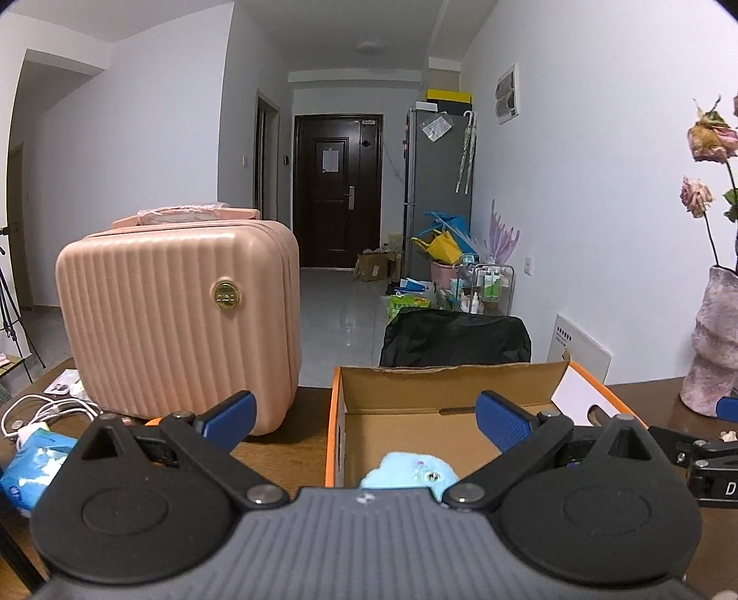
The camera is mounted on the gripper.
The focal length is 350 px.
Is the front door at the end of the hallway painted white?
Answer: No, it's dark brown.
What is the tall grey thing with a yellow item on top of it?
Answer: A refrigerator.
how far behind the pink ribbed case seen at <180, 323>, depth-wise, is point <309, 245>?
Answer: I'd say 4.27 meters.
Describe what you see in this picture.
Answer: Black gripper parts with blue pads are in front of a wooden table holding a pink case, an open cardboard box and a vase of flowers, with a bright room and hallway behind.
